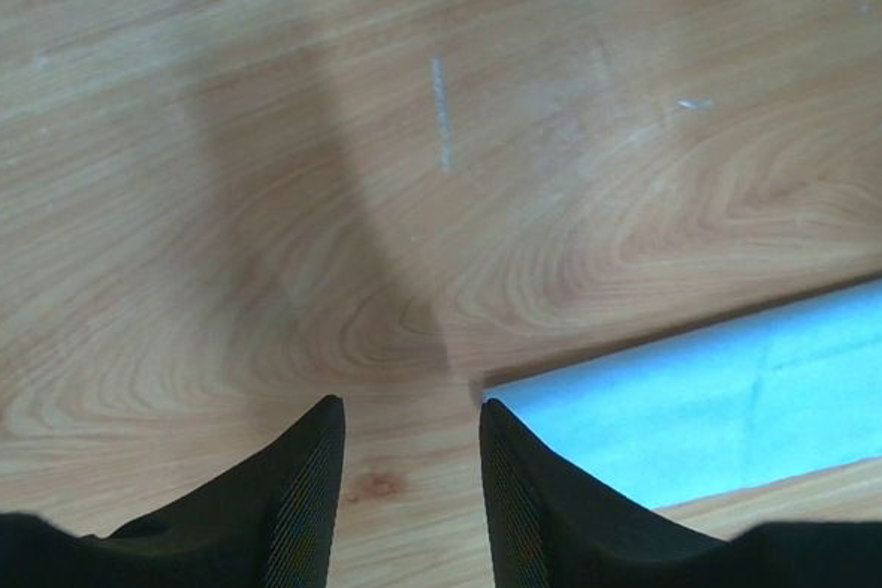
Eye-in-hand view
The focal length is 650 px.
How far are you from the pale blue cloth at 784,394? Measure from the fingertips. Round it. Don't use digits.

eleven centimetres

